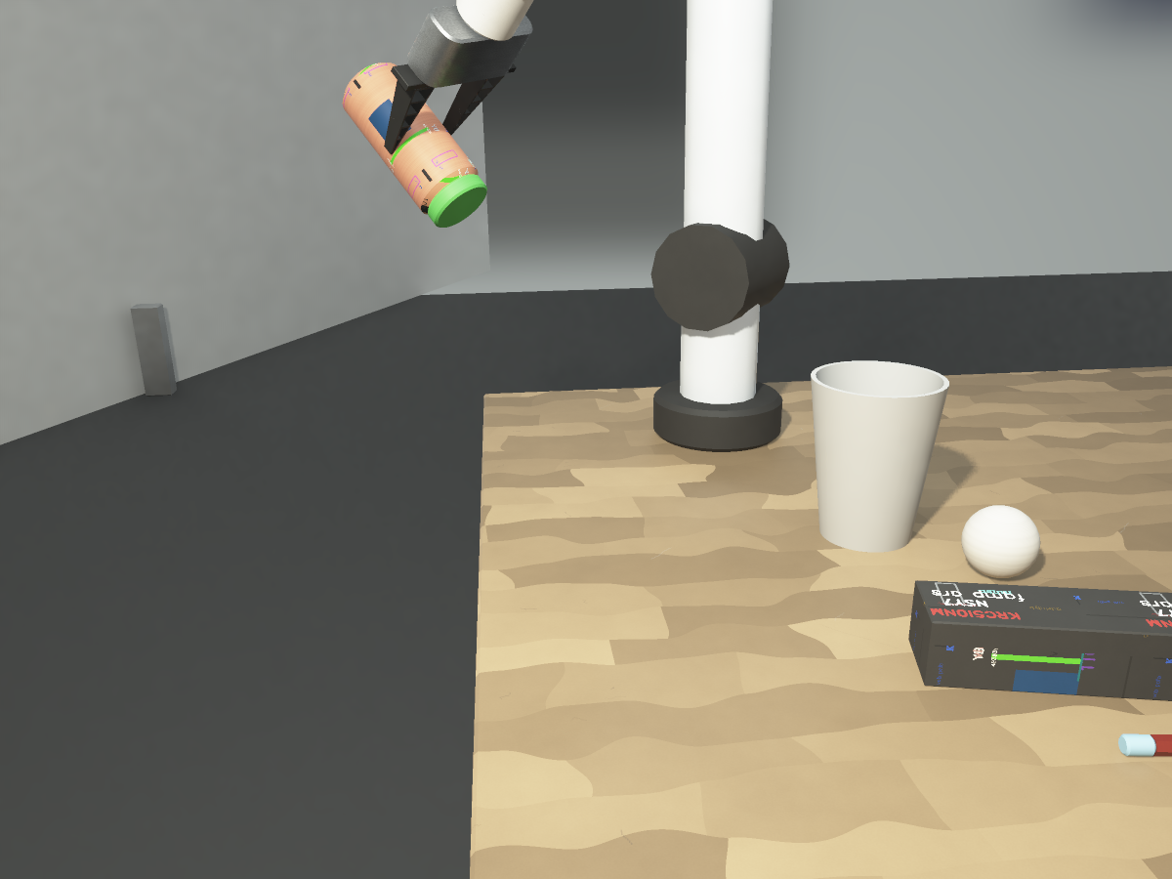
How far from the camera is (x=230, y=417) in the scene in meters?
3.00

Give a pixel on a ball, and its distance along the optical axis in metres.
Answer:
(1000,541), 0.543 metres

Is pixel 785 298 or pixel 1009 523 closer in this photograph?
pixel 1009 523

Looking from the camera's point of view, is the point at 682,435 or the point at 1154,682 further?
the point at 682,435

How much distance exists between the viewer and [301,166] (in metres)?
3.87

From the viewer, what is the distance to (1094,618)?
451 millimetres

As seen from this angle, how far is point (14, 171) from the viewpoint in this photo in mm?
2728

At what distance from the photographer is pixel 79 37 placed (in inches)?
113.13

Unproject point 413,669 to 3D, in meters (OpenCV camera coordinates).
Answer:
(-0.299, 0.399, 1.657)

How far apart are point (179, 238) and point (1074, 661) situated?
340.7cm

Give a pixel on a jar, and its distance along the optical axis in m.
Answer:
(418,150), 0.859 m

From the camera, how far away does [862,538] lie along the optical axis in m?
0.60

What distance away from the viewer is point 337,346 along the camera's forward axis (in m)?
3.85

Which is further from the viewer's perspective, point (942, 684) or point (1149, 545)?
point (1149, 545)

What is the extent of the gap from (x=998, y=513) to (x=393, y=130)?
593mm

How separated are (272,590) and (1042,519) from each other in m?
1.62

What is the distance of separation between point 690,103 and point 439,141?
0.26 meters

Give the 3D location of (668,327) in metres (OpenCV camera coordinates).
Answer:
(0.352, -0.477, 4.070)

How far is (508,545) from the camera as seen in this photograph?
2.021 ft
